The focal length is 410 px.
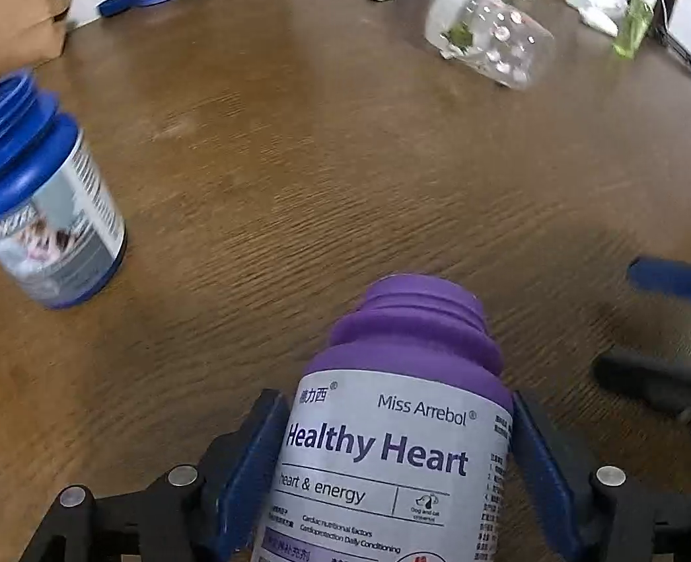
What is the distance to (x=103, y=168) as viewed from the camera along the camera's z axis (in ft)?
0.720

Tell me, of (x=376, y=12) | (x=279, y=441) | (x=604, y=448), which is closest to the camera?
(x=279, y=441)

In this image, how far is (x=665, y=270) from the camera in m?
0.146

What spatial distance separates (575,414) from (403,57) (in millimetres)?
291

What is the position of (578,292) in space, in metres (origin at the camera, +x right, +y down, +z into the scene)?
(0.115, 0.005, 0.180)

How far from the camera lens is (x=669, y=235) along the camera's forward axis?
0.208m

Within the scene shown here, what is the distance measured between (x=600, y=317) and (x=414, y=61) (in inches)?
9.59

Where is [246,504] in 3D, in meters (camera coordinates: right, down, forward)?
(-0.022, 0.046, 0.074)

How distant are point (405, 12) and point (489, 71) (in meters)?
0.159

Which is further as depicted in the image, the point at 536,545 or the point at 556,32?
the point at 556,32

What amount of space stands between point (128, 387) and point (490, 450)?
0.139 meters

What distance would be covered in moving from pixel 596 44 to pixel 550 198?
0.382 meters

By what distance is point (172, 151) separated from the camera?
0.741 ft

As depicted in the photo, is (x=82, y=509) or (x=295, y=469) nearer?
(x=82, y=509)

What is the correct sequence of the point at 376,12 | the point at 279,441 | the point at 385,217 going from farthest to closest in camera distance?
the point at 376,12 > the point at 385,217 > the point at 279,441

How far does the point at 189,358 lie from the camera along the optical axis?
157mm

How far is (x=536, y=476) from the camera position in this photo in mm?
78

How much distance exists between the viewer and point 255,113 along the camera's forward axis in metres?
0.247

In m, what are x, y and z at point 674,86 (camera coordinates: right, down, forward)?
(0.436, -0.278, 0.375)

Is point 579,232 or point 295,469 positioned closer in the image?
point 295,469

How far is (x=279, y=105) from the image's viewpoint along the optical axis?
252 mm

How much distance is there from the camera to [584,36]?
16.05 inches

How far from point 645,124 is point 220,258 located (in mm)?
378
